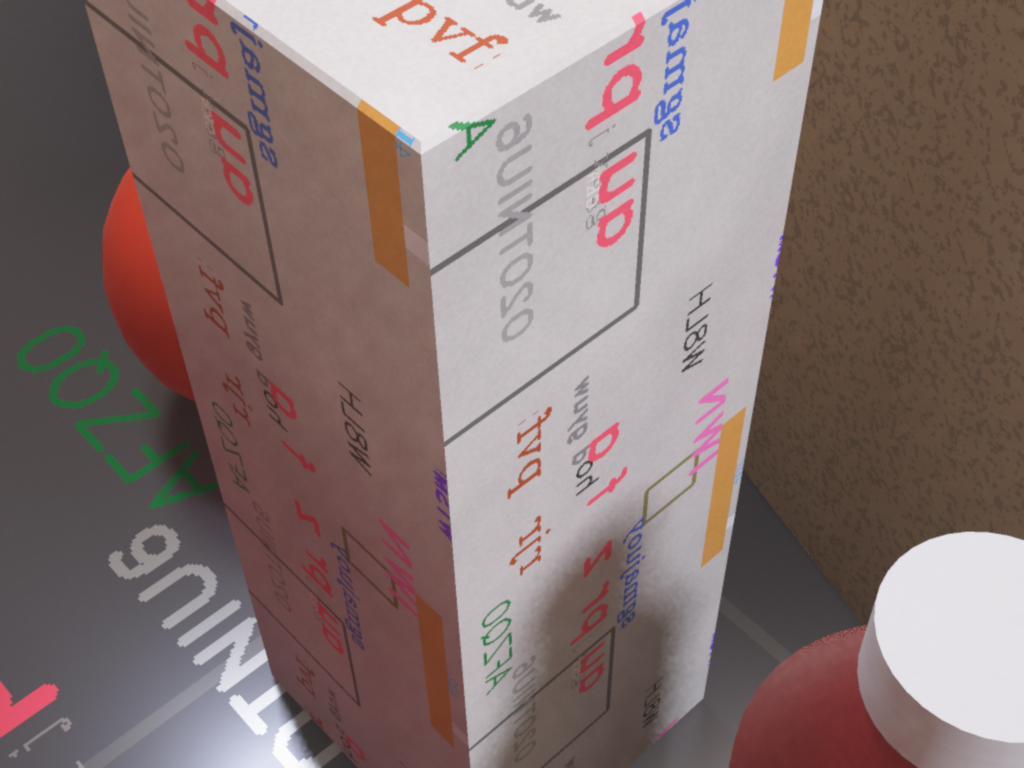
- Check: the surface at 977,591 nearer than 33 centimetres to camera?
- yes
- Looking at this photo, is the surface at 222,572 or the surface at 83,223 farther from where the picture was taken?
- The surface at 83,223 is farther.
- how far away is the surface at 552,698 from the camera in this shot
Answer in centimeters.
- I'd estimate 27.1 centimetres.
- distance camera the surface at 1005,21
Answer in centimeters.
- 23.0 centimetres or so.
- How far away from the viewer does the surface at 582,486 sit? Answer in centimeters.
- 22.8 centimetres or so.
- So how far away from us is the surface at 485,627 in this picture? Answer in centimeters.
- Estimated at 23.3 centimetres.
